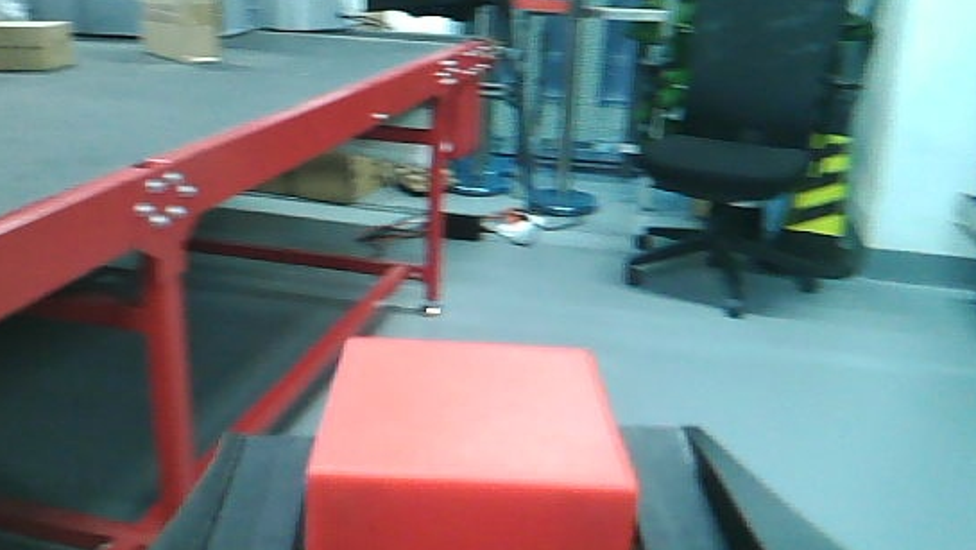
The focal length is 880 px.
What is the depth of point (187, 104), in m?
1.661
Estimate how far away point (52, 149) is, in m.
1.301
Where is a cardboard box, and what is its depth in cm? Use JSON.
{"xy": [183, 17], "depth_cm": 213.7}
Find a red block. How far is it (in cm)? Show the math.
Pixel: (473, 488)
Opposite edges: (307, 523), (634, 523)
Apparent size = 634 - 307 = 327 px
True size ≈ 3.5 cm
Depth = focal length × true size / apparent size = 880 × 3.5 / 327 = 9.4 cm
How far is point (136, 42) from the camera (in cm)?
259.8
